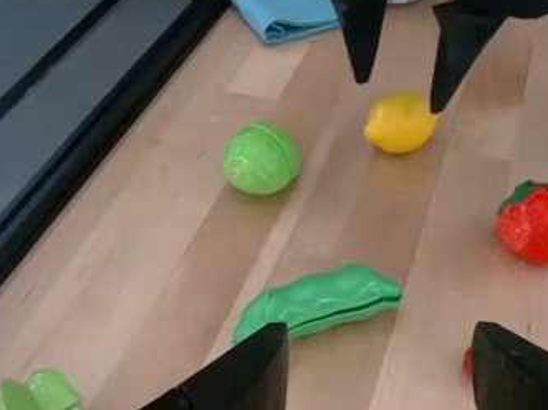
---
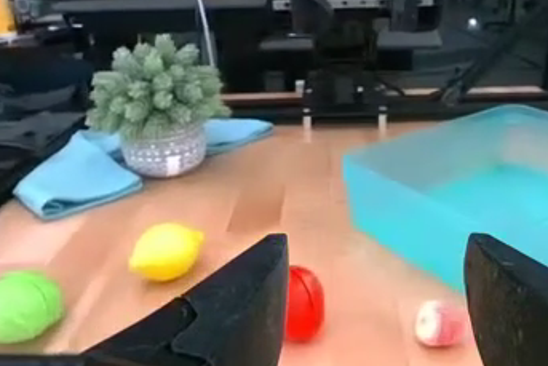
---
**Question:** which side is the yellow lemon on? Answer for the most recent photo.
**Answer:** Left.

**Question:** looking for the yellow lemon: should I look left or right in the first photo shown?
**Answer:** Right.

